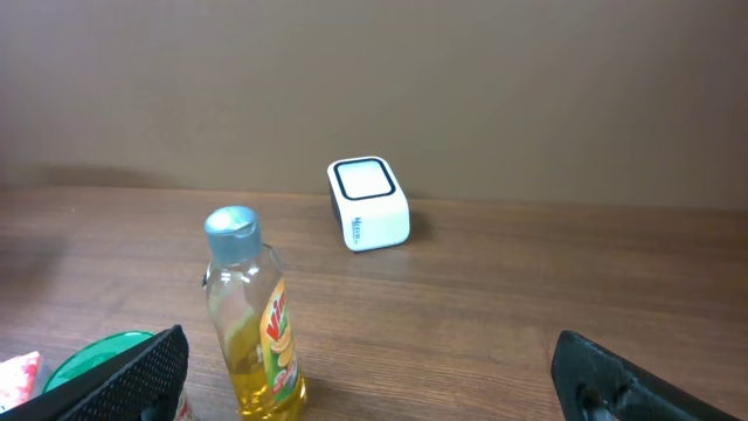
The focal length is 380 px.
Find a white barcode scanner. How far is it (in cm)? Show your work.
Location: (369, 202)
Edges: (334, 208), (405, 195)
Size in pixels = √((405 − 334)² + (208 − 195)²) = 72 px
Actual size ≈ 9.4 cm
Depth = focal length × actual size / size in pixels = 380 × 9.4 / 72 = 49.6 cm
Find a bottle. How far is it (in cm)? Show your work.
Location: (246, 285)
Edges: (214, 323), (287, 308)
Size in pixels = √((287 − 214)² + (323 − 308)²) = 75 px
Actual size ≈ 4.5 cm
Depth = focal length × actual size / size in pixels = 380 × 4.5 / 75 = 22.8 cm
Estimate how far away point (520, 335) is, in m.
0.350
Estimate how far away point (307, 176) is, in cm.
66.0
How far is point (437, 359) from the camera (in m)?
0.329
